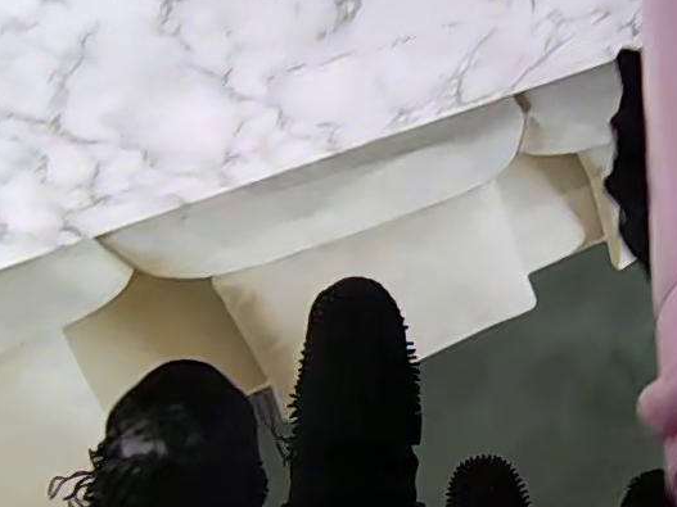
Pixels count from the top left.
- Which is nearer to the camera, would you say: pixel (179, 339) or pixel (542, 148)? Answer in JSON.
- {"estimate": "pixel (179, 339)"}
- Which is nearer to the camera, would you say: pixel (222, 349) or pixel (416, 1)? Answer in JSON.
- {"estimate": "pixel (416, 1)"}
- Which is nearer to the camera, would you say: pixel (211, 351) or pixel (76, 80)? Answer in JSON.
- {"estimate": "pixel (76, 80)"}
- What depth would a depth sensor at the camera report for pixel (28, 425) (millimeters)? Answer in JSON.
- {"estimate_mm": 579}
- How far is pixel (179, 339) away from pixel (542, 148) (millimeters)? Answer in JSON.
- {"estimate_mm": 445}
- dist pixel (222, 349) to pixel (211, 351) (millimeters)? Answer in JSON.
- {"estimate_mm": 10}
